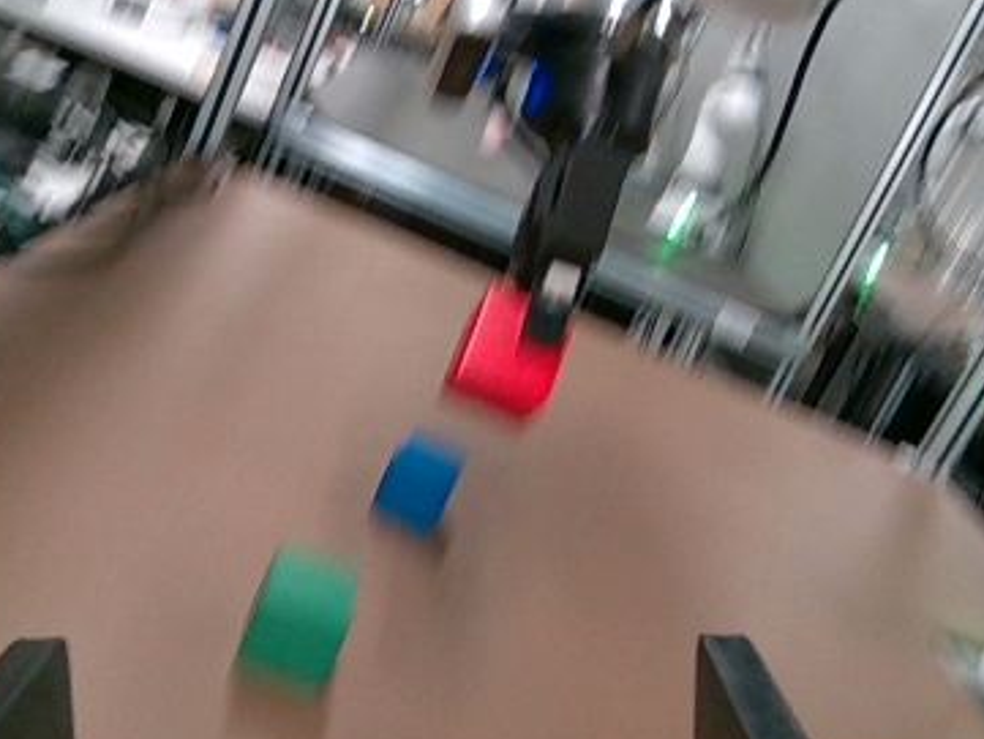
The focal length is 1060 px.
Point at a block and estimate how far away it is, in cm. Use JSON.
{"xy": [301, 614], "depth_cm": 58.0}
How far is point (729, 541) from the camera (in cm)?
103.4
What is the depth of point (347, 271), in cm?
133.3
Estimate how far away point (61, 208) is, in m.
1.07
